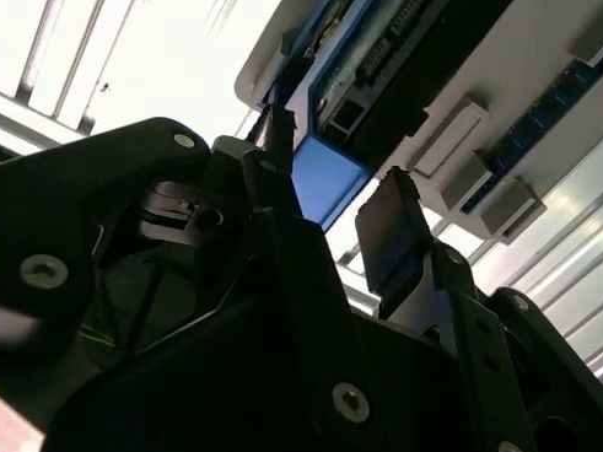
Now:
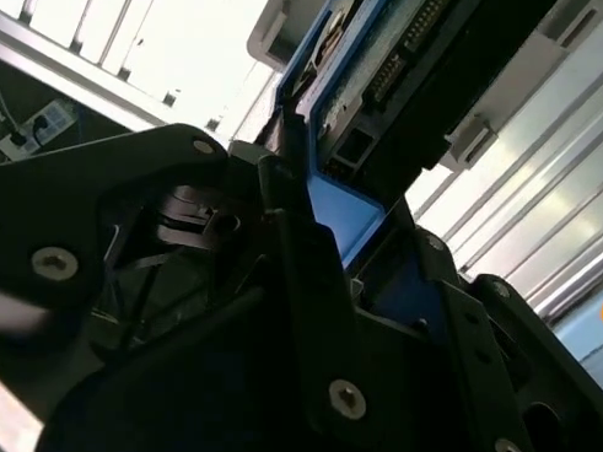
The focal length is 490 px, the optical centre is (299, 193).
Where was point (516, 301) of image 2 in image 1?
on the gripper
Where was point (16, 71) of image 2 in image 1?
out of view
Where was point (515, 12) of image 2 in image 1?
moved
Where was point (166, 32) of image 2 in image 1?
[136, 75]
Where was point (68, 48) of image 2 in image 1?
[13, 98]
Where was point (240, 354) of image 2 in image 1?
on the gripper
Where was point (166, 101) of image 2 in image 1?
hidden
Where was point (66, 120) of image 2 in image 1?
hidden
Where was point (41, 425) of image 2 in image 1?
on the gripper
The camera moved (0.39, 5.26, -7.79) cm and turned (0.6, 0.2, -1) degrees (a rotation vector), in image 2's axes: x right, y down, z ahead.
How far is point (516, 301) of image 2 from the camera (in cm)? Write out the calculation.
Same point in image 1: it moves with the camera, so can't triangulate
Depth ≈ 11.5 cm
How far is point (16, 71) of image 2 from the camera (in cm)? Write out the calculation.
Same point in image 1: out of view, so can't triangulate
Depth ≈ 122.0 cm
